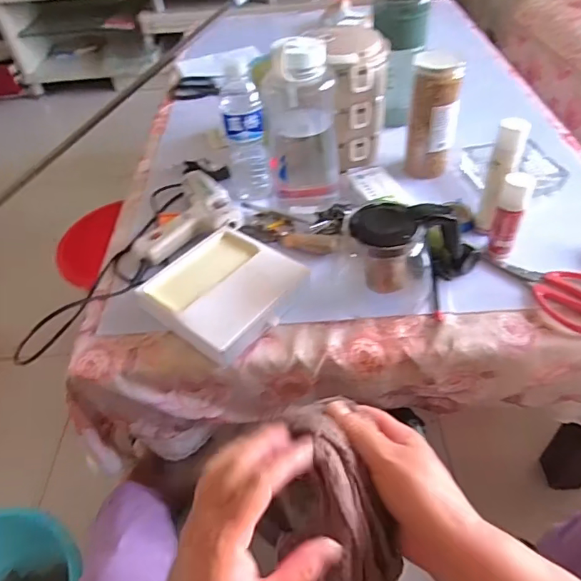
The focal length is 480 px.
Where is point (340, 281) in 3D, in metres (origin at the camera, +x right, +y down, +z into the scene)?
(0.065, -0.012, 0.622)

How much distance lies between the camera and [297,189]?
746mm

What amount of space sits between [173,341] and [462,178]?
540 mm

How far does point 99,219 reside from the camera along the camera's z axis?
41.88 inches

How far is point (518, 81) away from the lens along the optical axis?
1060 mm

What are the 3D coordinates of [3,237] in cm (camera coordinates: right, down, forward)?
(-87.0, -16.1, 145.9)

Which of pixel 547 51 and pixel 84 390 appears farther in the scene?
pixel 547 51

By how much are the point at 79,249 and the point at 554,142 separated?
0.955 m

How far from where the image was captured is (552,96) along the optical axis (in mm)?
1382

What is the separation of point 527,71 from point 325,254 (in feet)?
3.954

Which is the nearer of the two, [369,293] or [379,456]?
[379,456]

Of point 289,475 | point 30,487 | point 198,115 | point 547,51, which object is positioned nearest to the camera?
point 289,475

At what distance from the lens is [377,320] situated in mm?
597

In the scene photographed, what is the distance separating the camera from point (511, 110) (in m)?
0.954

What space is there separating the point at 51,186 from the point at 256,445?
1.360 meters

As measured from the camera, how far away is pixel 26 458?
1.206 m

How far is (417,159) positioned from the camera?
80.1 cm

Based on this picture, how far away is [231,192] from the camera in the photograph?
32.06 inches

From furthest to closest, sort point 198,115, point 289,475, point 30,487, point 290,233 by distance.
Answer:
point 30,487, point 198,115, point 290,233, point 289,475

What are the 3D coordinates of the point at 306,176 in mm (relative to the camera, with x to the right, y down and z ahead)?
(25, -174, 738)

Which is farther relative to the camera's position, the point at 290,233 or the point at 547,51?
the point at 547,51

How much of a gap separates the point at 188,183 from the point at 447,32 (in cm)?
86.8

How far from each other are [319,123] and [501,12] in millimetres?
1685
